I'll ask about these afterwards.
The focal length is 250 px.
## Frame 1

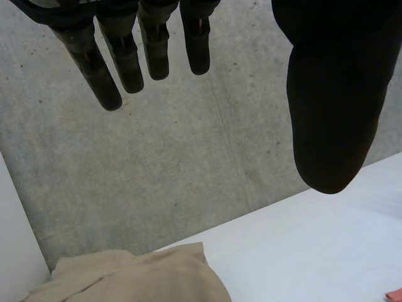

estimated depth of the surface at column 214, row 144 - 702 mm
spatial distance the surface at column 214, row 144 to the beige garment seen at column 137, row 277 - 424 mm
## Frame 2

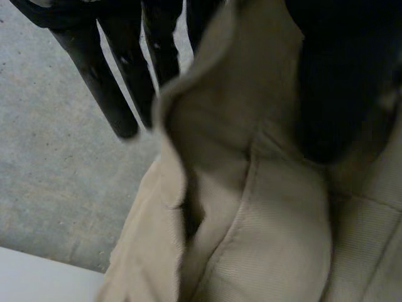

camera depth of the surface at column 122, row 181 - 442 mm
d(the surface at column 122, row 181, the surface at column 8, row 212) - 180 mm
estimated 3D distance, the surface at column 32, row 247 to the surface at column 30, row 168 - 131 mm
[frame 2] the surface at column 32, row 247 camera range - 401 mm
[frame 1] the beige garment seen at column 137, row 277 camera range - 352 mm
